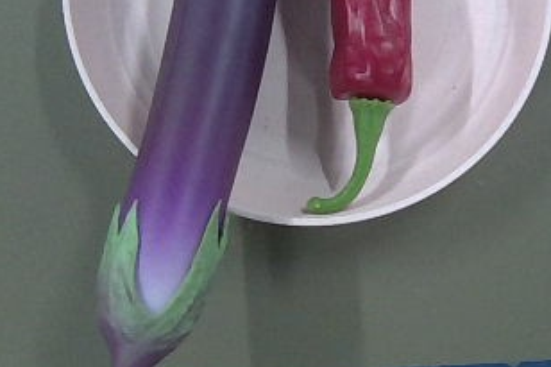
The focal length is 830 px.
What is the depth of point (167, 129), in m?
0.299
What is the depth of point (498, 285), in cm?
35.6
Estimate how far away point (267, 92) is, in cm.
35.5
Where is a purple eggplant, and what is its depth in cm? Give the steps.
Pixel: (165, 244)
Edge pixels: (154, 95), (252, 116)
Apparent span = √((252 − 154)² + (116 − 95)²) = 100 px
Real span ≈ 3.6 cm
Depth = focal length × real span ÷ apparent span = 830 × 3.6 ÷ 100 = 29.9 cm
